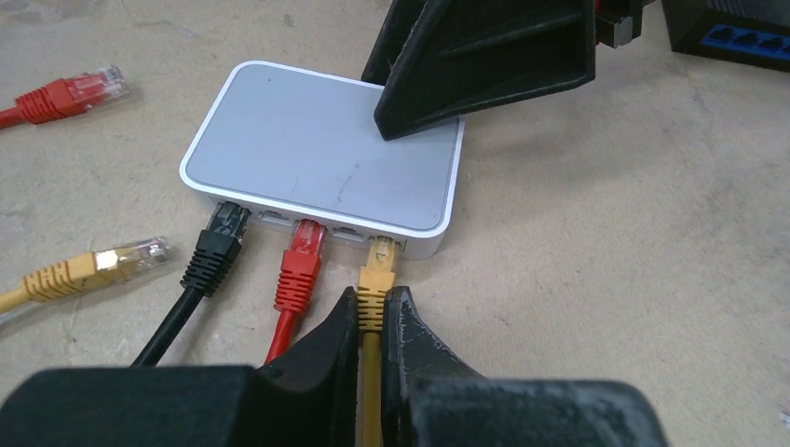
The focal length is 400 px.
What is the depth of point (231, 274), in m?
0.155
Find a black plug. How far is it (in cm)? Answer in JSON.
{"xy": [219, 237], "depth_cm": 14.3}
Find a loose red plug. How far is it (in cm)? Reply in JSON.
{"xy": [79, 93], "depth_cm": 17.4}
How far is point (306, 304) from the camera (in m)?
0.143
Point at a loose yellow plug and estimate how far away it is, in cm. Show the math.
Position in the image: (121, 261)
Edges: (78, 255), (88, 291)
Size in pixels = sqrt((88 - 78)^2 + (291 - 255)^2) = 37 px
Real size: about 1.4 cm
Depth = focal length * real size / size in pixels = 400 * 1.4 / 37 = 15.1 cm
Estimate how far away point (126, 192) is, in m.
0.166
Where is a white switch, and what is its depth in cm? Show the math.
Position in the image: (317, 140)
Edges: (204, 120), (455, 189)
Size in pixels = sqrt((455 - 204)^2 + (189 - 120)^2) = 260 px
Real size: about 10.2 cm
Depth = focal length * real size / size in pixels = 400 * 10.2 / 260 = 15.7 cm
